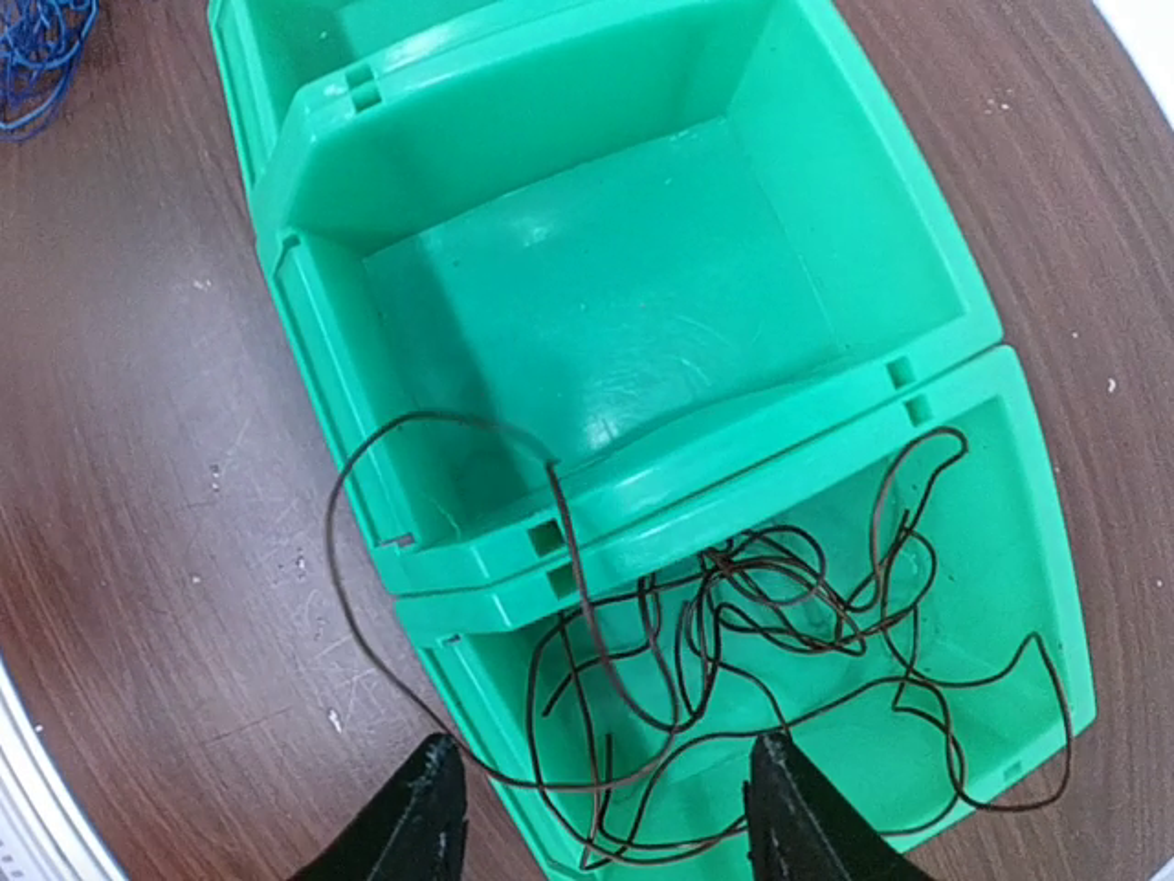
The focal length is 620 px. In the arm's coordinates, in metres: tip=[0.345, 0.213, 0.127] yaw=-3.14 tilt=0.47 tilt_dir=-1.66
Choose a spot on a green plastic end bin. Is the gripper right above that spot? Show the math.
Green plastic end bin: pixel (646, 230)
Going straight down, the gripper lands at: (590, 618)
Gap right in the image: about 0.021 m
Gap up in the image: about 0.131 m
Image right, in the arm's axes = (cos(yaw), sin(yaw)) = (cos(-3.14), sin(-3.14)) = (-1.000, -0.002)
Image up, in the arm's axes = (-sin(yaw), cos(yaw)) = (0.002, -1.000)
Move = gap right * image right + gap up * image up = 0.021 * (-1.000, -0.002) + 0.131 * (0.002, -1.000) = (-0.021, -0.131) m
Target = tip + move = (0.345, 0.213) + (-0.021, -0.131) = (0.324, 0.082) m
Length of the move = sqrt((-0.021)^2 + (-0.131)^2) = 0.133 m
Lined up (within 0.02 m)? 0.133 >= 0.02, so no
